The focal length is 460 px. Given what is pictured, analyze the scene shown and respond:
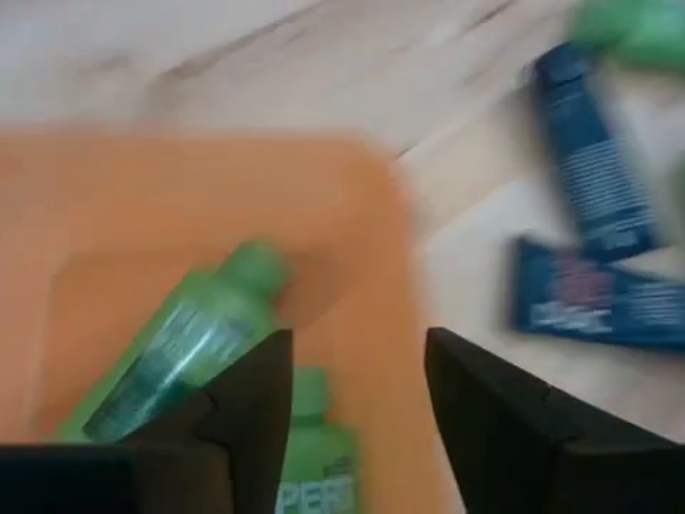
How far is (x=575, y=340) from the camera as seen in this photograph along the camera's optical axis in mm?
191

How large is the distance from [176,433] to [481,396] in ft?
0.16

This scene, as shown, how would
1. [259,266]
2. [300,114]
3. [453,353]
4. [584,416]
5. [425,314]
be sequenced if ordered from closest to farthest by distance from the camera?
[584,416]
[453,353]
[259,266]
[425,314]
[300,114]

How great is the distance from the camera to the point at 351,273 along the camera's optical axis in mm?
192

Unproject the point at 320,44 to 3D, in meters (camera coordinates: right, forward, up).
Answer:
(-0.011, 0.230, 0.105)

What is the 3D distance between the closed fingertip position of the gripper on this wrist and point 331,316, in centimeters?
7.6

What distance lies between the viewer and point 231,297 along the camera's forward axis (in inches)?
5.86

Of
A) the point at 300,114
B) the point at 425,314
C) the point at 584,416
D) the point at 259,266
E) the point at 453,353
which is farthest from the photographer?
the point at 300,114

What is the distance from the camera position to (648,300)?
0.19 meters

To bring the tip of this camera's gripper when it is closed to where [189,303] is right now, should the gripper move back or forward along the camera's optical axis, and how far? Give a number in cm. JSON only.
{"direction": "forward", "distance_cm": 3.5}

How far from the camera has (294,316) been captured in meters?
0.18

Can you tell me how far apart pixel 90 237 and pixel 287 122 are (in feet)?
0.32

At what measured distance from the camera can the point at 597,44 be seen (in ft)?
0.84

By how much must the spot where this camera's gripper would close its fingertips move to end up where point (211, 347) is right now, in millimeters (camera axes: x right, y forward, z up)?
(-46, 32, -8)

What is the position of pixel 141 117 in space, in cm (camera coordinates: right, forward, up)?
(-8.8, 19.8, 6.1)

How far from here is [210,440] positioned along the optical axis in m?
0.06

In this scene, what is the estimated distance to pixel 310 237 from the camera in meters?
0.19

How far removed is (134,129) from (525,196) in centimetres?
18.0

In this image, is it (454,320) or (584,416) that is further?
(454,320)

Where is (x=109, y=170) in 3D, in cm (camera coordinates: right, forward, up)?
(-9.7, 18.7, 3.6)

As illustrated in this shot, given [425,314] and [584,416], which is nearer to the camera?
[584,416]

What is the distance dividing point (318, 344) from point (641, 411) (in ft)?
0.46

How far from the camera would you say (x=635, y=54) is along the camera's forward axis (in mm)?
253

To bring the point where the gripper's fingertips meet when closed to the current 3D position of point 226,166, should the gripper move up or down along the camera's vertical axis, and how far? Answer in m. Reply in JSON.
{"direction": "up", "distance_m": 0.059}

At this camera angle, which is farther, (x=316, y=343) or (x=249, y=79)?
(x=249, y=79)

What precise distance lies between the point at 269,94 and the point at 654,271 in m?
0.20

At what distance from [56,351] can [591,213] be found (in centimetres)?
23.0
